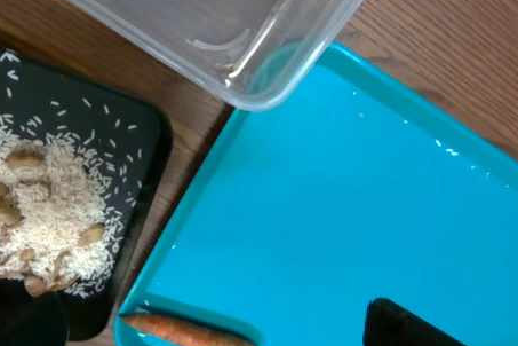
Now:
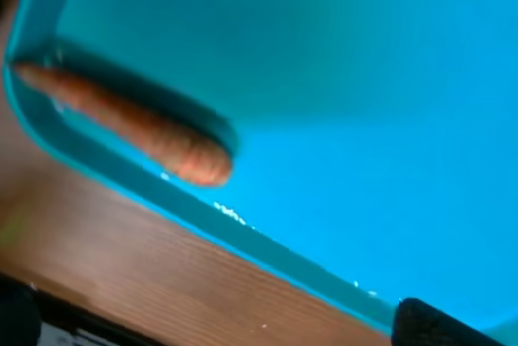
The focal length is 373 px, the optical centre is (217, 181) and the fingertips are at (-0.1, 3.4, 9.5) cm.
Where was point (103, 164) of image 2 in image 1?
out of view
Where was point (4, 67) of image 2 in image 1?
[115, 320]
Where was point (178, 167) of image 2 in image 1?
out of view
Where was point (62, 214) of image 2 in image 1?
out of view
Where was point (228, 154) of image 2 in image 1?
out of view
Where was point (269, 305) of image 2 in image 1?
out of view
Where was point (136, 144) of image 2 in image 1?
out of view
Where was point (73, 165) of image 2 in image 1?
out of view
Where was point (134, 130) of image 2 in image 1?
out of view
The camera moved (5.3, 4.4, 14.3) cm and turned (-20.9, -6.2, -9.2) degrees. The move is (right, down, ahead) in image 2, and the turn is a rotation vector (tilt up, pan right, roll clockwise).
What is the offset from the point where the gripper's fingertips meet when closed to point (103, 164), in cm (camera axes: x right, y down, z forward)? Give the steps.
In image 1: out of view, so can't triangulate
Depth ≈ 22.6 cm
Right of the camera = (x - centre x) × depth / focal length = (103 - 217) × 22.6 / 373 = -6.9 cm
Down from the camera = (y - centre y) × depth / focal length = (164 - 181) × 22.6 / 373 = -1.0 cm
Offset = (right, down, depth) - fingertips = (-6.9, -1.0, 22.6) - (-0.1, 3.4, 9.5) = (-6.8, -4.4, 13.1) cm
Is that point where the fingertips would close? no
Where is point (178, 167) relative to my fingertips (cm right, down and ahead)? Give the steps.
In image 1: out of view, so can't triangulate
Depth ≈ 20.3 cm
Right of the camera = (x - centre x) × depth / focal length = (178 - 217) × 20.3 / 373 = -2.1 cm
Down from the camera = (y - centre y) × depth / focal length = (167 - 181) × 20.3 / 373 = -0.8 cm
Offset = (right, down, depth) - fingertips = (-2.1, -0.8, 20.3) - (-0.1, 3.4, 9.5) = (-2.0, -4.2, 10.8) cm
Is that point where the fingertips would close? no
